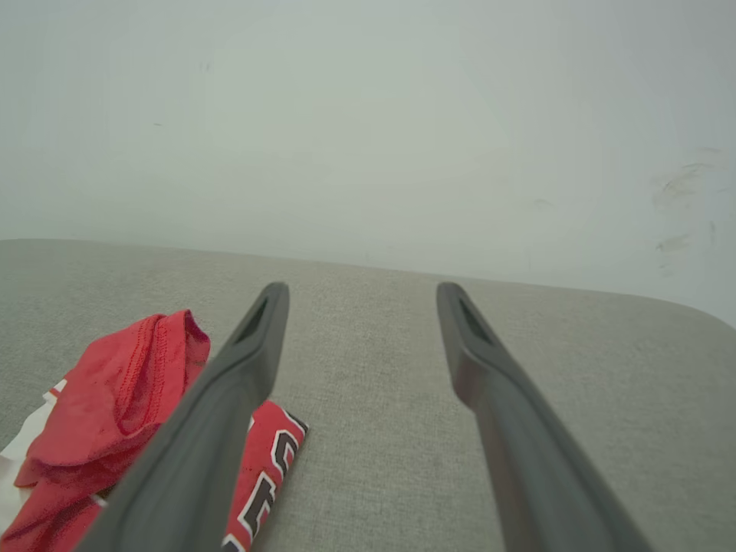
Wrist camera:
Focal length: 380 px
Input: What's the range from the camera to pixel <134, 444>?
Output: about 18.0 cm
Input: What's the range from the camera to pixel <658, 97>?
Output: about 50.2 cm
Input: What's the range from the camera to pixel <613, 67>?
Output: about 49.7 cm
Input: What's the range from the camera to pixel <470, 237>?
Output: about 62.9 cm
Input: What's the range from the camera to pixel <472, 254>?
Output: about 64.1 cm
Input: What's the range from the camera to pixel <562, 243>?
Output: about 60.7 cm
